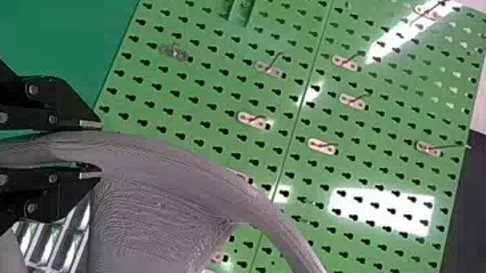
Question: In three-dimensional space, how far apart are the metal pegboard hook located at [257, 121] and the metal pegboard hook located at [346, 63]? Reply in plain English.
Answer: roughly 30.8 cm

